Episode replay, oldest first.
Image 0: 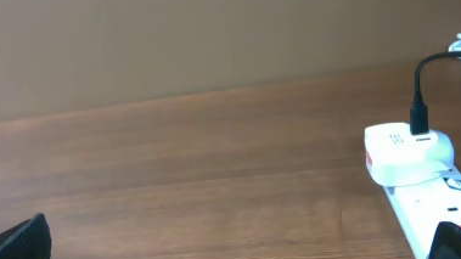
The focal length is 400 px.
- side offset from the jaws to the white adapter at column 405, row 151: right 13.4 centimeters
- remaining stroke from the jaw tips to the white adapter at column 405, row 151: 20.4 centimeters
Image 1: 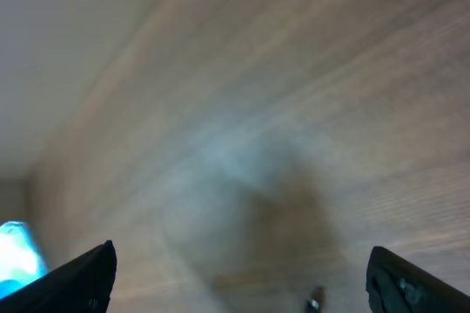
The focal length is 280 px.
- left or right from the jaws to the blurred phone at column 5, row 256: left
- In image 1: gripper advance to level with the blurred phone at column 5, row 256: 3.7 centimeters
